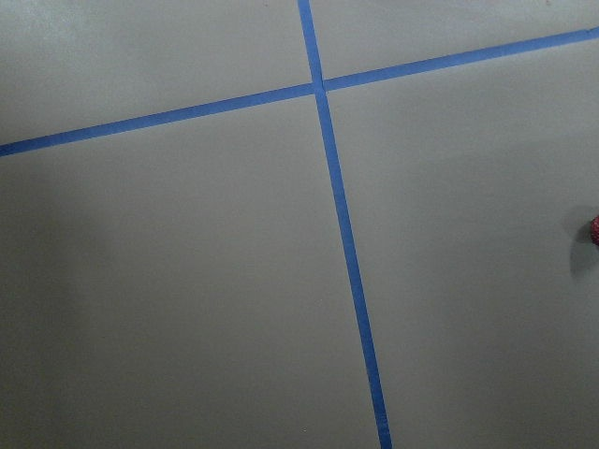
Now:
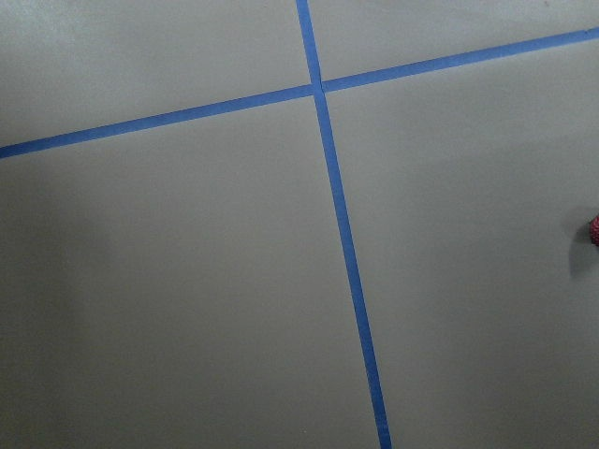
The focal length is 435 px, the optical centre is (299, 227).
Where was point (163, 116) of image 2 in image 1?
[163, 114]
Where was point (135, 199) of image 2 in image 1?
[135, 198]
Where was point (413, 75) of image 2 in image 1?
[414, 74]
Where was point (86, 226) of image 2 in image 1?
[86, 225]
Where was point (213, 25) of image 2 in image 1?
[214, 23]
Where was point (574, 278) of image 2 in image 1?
[574, 277]
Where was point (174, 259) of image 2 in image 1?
[174, 258]
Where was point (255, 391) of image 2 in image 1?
[256, 390]
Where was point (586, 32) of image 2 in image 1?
[587, 31]
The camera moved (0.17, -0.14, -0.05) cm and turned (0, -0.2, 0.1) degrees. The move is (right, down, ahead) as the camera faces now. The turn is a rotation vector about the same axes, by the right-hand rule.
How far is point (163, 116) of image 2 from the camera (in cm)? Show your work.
In image 1: (163, 114)
Lens distortion: small
Corrected for the turn = (163, 114) rotated by (0, 0.2, -0.1) degrees = (164, 114)
Disparity in y = 114 - 116 = -2 px, too small to triangulate
Estimated depth: about 38.4 cm
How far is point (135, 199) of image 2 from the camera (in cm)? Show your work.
In image 1: (135, 198)
Lens distortion: small
Corrected for the turn = (135, 198) rotated by (0, 0.2, -0.1) degrees = (137, 198)
Disparity in x = 137 - 135 = 2 px, too small to triangulate
Estimated depth: about 38.6 cm
